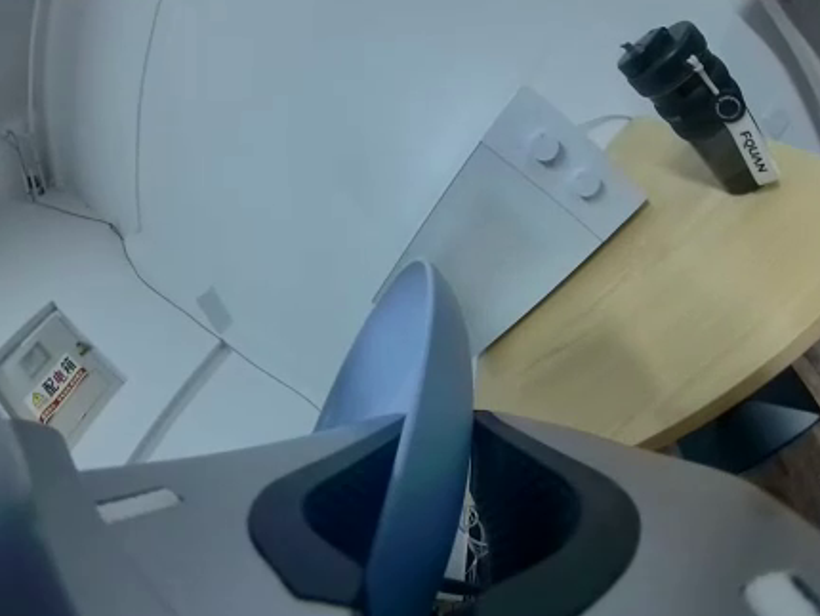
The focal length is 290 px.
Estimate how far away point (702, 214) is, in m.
0.28
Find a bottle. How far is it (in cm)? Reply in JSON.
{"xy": [698, 105], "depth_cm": 18.8}
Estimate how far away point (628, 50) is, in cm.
20.3
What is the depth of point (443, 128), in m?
0.64
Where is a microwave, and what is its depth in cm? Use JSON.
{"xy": [529, 225], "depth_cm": 41.5}
